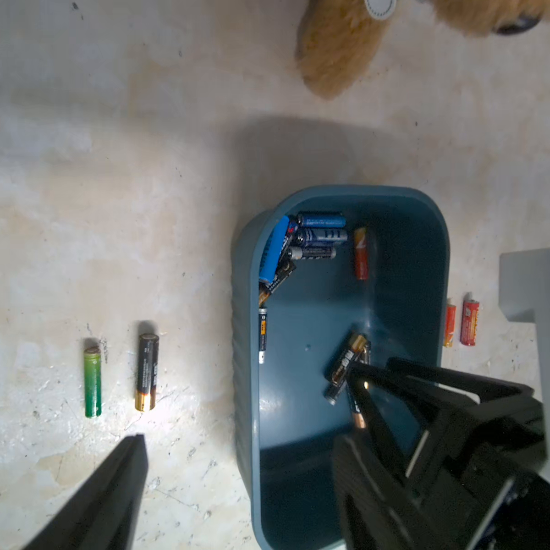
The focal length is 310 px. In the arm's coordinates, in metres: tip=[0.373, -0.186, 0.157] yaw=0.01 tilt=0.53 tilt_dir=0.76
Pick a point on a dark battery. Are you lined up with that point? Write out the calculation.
Dark battery: pixel (147, 342)
Going straight down, the gripper lands at: (171, 328)
Error right in the image ≈ -0.018 m
Error up in the image ≈ -0.004 m
Image right, in the arm's axes = (cos(yaw), sin(yaw)) = (cos(0.01), sin(0.01)) = (1.000, 0.010)
Image up, in the arm's axes = (-sin(yaw), cos(yaw)) = (-0.010, 1.000)
Move = error right × image right + error up × image up = -0.018 × (1.000, 0.010) + (-0.004) × (-0.010, 1.000) = (-0.018, -0.004) m
Goal = tip + move = (0.373, -0.186) + (-0.018, -0.004) = (0.355, -0.190) m
Length of the move = √((-0.018)² + (-0.004)²) = 0.018 m
Lined up (within 0.02 m)? 0.018 < 0.02, so yes
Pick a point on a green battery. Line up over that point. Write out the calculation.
Green battery: pixel (92, 354)
Going straight down, the gripper lands at: (171, 328)
Error right in the image ≈ -0.052 m
Error up in the image ≈ -0.007 m
Image right, in the arm's axes = (cos(yaw), sin(yaw)) = (cos(0.01), sin(0.01)) = (1.000, 0.010)
Image up, in the arm's axes = (-sin(yaw), cos(yaw)) = (-0.010, 1.000)
Move = error right × image right + error up × image up = -0.052 × (1.000, 0.010) + (-0.007) × (-0.010, 1.000) = (-0.052, -0.008) m
Goal = tip + move = (0.373, -0.186) + (-0.052, -0.008) = (0.321, -0.194) m
Length of the move = √((-0.052)² + (-0.008)²) = 0.053 m
Lined up before the move (within 0.02 m)? 0.053 ≥ 0.02, so no
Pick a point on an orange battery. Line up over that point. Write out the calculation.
Orange battery: pixel (471, 306)
Going straight down, the gripper lands at: (171, 328)
Error right in the image ≈ 0.324 m
Error up in the image ≈ -0.011 m, ignoring height (the point only appears above the landing spot because of the viewpoint)
Image right, in the arm's axes = (cos(yaw), sin(yaw)) = (cos(0.01), sin(0.01)) = (1.000, 0.010)
Image up, in the arm's axes = (-sin(yaw), cos(yaw)) = (-0.010, 1.000)
Move = error right × image right + error up × image up = 0.324 × (1.000, 0.010) + (-0.011) × (-0.010, 1.000) = (0.324, -0.008) m
Goal = tip + move = (0.373, -0.186) + (0.324, -0.008) = (0.697, -0.194) m
Length of the move = √(0.324² + (-0.008)²) = 0.324 m
Lined up before the move (within 0.02 m)? 0.324 ≥ 0.02, so no
